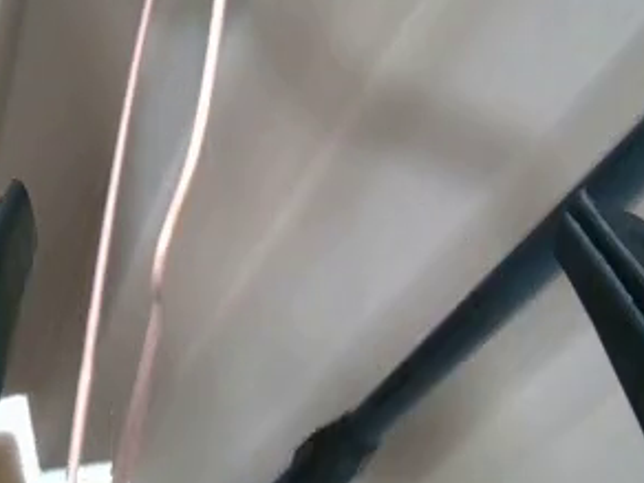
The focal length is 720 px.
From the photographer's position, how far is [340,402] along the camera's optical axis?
770 millimetres

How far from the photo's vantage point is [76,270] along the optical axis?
75.1 centimetres

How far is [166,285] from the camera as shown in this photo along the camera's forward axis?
72.7 centimetres

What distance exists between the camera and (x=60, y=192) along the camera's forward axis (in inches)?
26.75

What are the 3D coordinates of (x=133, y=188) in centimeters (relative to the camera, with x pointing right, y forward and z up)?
(-17.7, 65.2, 4.9)

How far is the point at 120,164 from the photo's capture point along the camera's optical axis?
634mm

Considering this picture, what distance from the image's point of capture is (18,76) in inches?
23.42

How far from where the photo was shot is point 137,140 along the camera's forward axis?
2.016 ft

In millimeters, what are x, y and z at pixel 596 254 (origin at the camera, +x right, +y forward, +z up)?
(73, 202, -4)

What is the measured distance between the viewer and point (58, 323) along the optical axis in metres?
0.819

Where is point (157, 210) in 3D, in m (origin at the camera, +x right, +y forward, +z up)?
(-0.156, 0.662, 0.029)

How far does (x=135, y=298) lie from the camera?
75.5cm
